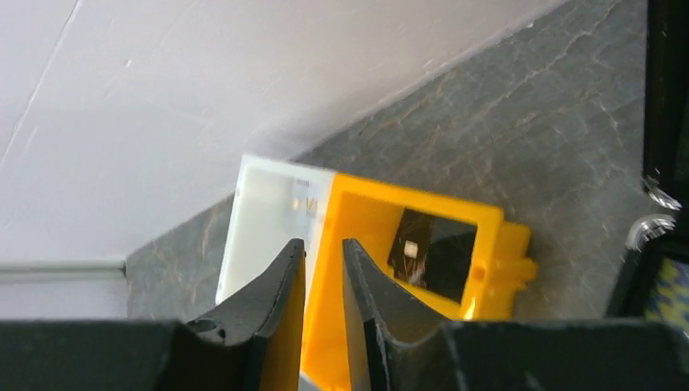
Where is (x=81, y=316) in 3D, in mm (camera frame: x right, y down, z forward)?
(-478, 219, 725)

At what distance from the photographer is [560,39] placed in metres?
0.277

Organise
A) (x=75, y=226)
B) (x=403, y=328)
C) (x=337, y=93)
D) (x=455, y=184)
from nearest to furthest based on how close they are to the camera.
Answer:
1. (x=403, y=328)
2. (x=455, y=184)
3. (x=337, y=93)
4. (x=75, y=226)

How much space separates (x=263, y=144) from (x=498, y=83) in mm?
222

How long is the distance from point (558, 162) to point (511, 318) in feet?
0.347

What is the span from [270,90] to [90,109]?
13.5 cm

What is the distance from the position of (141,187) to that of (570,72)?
0.423 meters

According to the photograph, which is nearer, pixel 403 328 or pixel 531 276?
pixel 403 328

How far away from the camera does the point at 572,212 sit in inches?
10.26

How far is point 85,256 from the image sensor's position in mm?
701

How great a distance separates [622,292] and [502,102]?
146mm

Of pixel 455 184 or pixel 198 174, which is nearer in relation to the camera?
pixel 455 184

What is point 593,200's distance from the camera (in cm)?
25.4

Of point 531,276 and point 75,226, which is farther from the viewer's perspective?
point 75,226

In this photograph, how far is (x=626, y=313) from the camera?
8.17 inches

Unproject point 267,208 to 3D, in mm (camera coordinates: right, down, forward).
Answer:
(-72, 13, 385)

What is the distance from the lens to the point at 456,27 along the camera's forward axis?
290 millimetres

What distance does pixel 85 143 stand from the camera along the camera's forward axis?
0.346m

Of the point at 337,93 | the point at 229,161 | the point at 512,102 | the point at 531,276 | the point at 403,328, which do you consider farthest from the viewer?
the point at 229,161

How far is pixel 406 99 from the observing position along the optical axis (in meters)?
0.353

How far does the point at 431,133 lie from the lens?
334 mm

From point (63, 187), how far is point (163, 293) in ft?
0.841

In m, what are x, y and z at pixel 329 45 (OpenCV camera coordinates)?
(-0.010, -0.103, 0.286)
